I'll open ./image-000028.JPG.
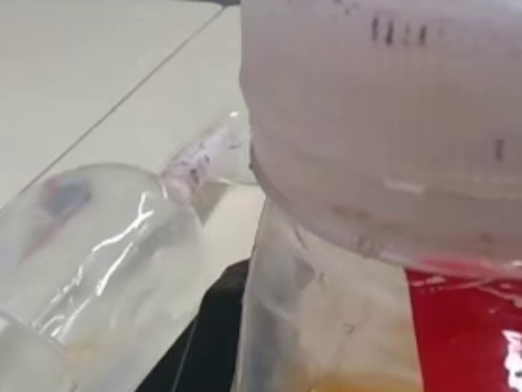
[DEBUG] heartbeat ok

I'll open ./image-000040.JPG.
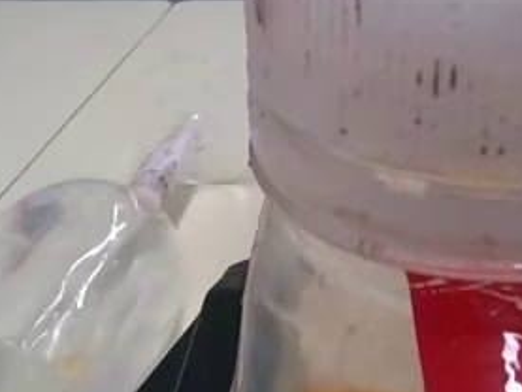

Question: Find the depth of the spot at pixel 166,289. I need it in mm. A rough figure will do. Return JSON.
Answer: {"result_mm": 296}

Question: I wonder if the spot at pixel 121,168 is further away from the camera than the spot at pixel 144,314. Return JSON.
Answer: {"result": true}

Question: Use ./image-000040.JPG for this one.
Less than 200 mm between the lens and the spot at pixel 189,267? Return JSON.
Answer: {"result": false}

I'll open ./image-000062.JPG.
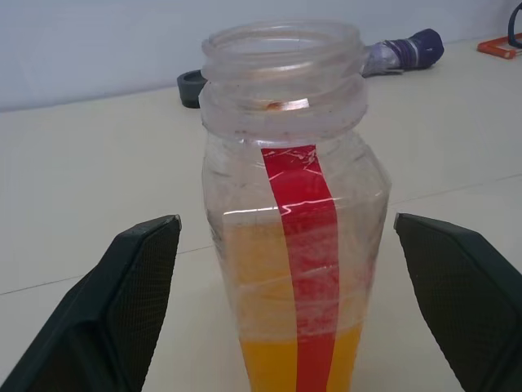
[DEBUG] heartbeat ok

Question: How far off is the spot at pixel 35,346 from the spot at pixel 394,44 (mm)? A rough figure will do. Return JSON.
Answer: {"result_mm": 572}

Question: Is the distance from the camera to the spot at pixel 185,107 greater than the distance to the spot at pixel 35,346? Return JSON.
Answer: {"result": true}

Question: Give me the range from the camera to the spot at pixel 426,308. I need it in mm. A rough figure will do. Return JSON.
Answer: {"result_mm": 85}

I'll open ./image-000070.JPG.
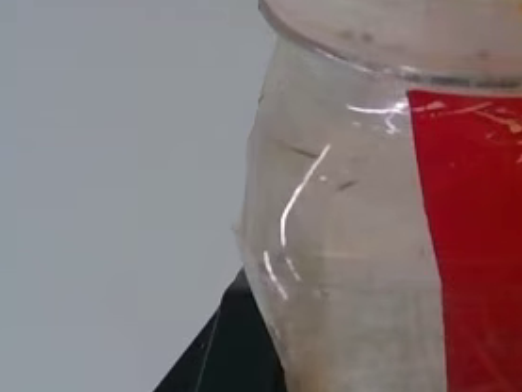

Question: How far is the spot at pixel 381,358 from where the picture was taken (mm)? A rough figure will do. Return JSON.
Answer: {"result_mm": 62}

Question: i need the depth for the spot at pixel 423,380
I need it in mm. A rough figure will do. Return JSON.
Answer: {"result_mm": 61}

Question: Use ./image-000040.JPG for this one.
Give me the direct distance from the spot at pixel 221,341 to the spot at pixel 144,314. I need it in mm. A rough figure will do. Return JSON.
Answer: {"result_mm": 218}

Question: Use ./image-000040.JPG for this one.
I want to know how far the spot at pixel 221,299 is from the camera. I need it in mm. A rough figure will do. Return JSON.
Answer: {"result_mm": 77}

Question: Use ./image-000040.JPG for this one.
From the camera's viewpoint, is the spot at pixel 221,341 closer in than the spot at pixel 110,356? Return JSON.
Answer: {"result": true}

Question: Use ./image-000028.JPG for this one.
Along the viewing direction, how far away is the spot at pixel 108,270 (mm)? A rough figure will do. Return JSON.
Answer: {"result_mm": 261}

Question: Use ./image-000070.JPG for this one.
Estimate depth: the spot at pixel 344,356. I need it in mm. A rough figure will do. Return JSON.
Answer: {"result_mm": 64}

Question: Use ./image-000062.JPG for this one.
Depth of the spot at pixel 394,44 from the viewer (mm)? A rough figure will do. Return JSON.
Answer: {"result_mm": 498}

